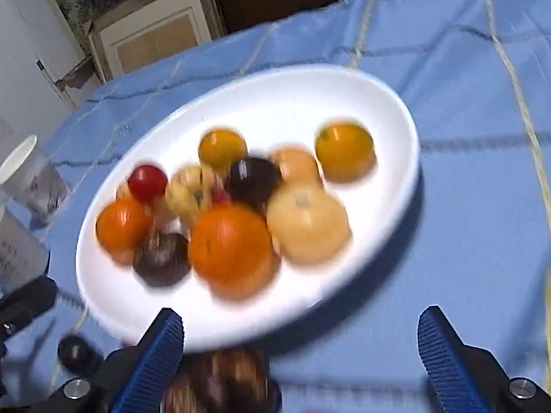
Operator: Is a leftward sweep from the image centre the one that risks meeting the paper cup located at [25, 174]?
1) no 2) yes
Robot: 2
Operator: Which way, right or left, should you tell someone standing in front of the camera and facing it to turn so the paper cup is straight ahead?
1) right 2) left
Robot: 1
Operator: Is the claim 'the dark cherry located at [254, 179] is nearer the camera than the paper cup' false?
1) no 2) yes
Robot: 1
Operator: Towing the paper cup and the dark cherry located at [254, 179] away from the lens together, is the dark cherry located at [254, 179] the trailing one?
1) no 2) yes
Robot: 2
